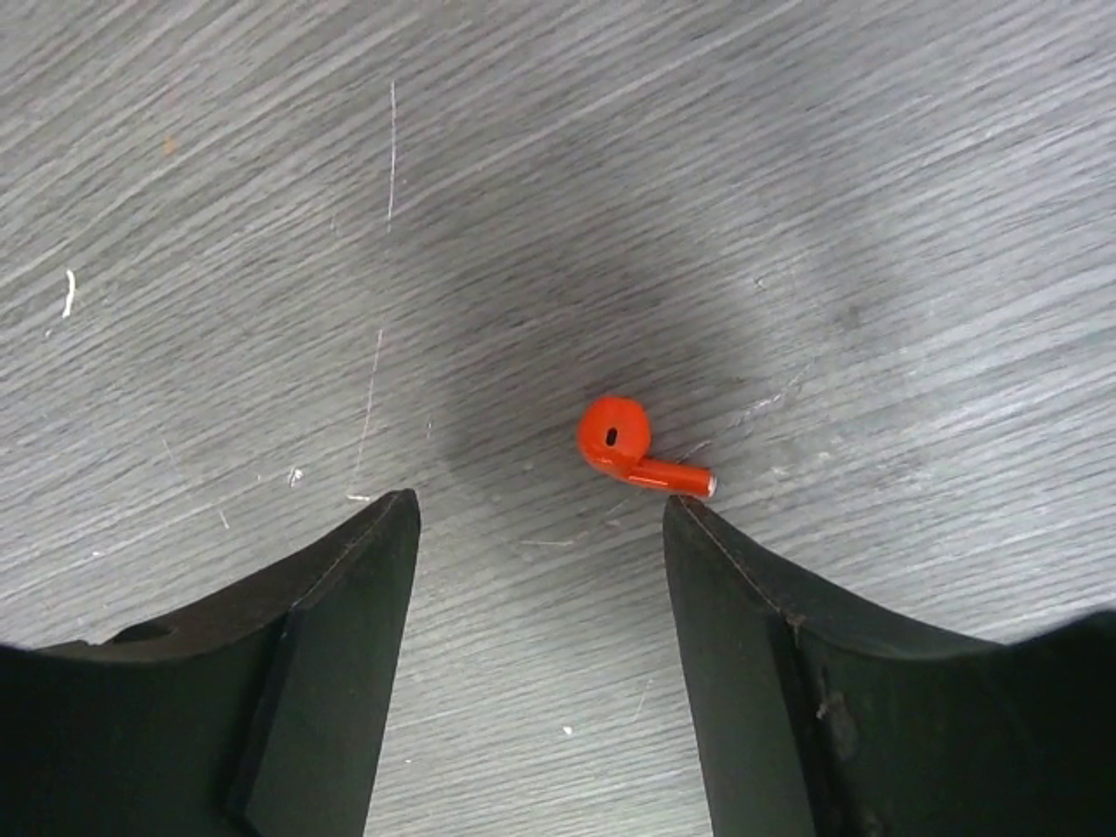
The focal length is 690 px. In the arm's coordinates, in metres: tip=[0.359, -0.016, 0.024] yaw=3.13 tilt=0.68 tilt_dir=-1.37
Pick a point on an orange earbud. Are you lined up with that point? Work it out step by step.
Orange earbud: at (614, 431)
Going straight down, the gripper lands at: (548, 490)
Error right in the image ≈ 0.016 m
Error up in the image ≈ 0.017 m
Image right, in the arm's axes = (cos(yaw), sin(yaw)) = (cos(3.13), sin(3.13)) = (-1.000, 0.012)
Image up, in the arm's axes = (-sin(yaw), cos(yaw)) = (-0.012, -1.000)
Move = error right × image right + error up × image up = 0.016 × (-1.000, 0.012) + 0.017 × (-0.012, -1.000) = (-0.016, -0.017) m
New position = tip + move = (0.359, -0.016) + (-0.016, -0.017) = (0.343, -0.033) m
Distance to move = √((-0.016)² + (-0.017)²) = 0.023 m
Lined up (within 0.02 m)? 0.023 ≥ 0.02, so no
